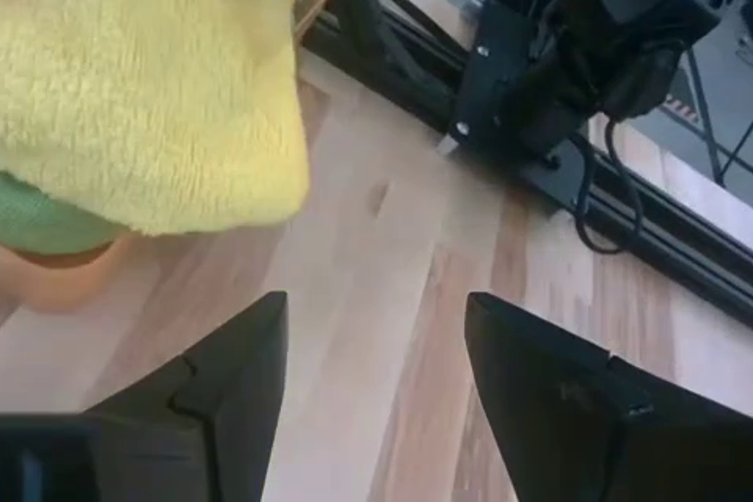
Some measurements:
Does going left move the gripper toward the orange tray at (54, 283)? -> yes
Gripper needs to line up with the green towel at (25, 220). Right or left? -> left
